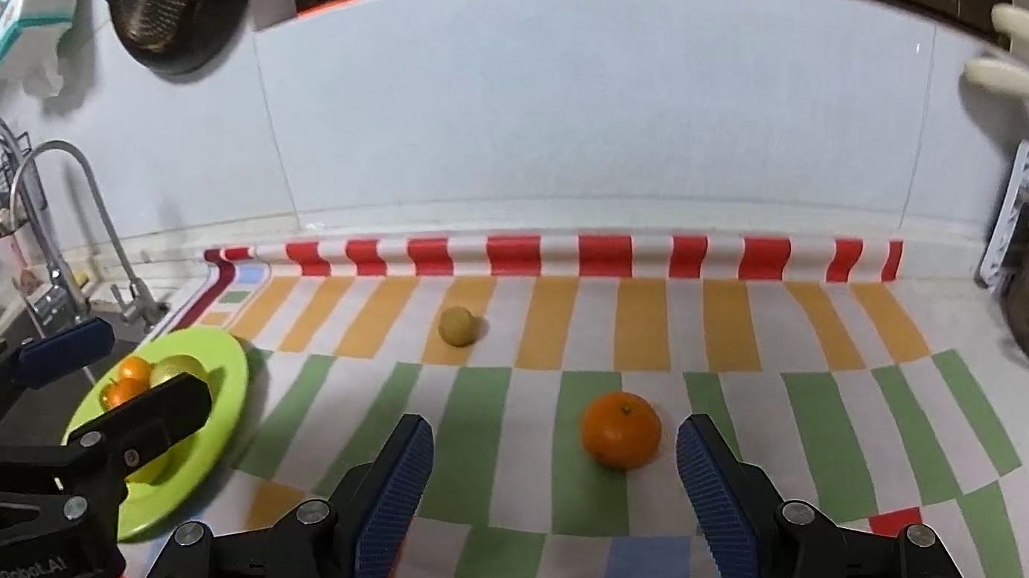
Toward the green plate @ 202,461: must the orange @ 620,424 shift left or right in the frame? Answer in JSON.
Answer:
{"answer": "left"}
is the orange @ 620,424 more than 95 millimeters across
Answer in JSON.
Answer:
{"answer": false}
